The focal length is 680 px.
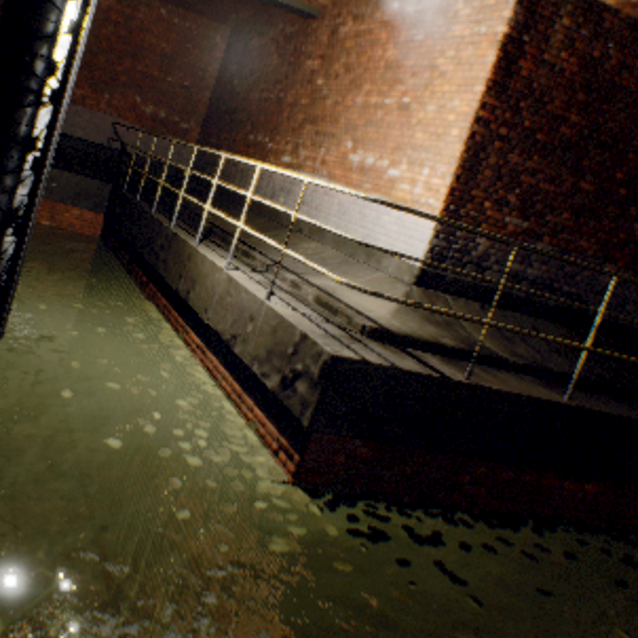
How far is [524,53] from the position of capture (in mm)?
8472

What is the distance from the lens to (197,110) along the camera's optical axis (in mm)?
16636

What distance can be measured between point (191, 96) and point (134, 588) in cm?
1198

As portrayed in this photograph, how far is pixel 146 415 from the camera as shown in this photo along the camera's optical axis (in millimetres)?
9459

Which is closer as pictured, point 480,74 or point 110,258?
point 480,74

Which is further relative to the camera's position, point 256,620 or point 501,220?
point 501,220

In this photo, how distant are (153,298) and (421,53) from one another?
529 centimetres

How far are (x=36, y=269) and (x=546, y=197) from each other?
1012cm

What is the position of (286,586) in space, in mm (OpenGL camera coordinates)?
(-353, -2329, -6376)

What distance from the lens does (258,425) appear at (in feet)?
22.1

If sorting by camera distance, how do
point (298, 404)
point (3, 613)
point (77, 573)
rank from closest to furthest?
1. point (298, 404)
2. point (3, 613)
3. point (77, 573)

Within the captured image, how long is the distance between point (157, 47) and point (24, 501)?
1096 cm

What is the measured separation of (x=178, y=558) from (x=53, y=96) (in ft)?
16.9

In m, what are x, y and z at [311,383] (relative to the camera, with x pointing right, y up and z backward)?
(-0.11, -0.52, -5.96)

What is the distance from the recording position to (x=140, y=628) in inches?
321

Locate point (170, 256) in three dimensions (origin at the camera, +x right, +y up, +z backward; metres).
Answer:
(-2.23, 0.94, -9.76)

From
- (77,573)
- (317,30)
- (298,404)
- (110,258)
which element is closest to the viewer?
(298,404)

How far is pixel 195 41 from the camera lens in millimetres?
16027

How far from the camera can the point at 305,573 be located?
21.1 feet

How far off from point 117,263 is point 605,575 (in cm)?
888

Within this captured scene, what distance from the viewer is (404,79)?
31.8ft

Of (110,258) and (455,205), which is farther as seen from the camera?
(110,258)

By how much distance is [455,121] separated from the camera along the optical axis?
8.64m
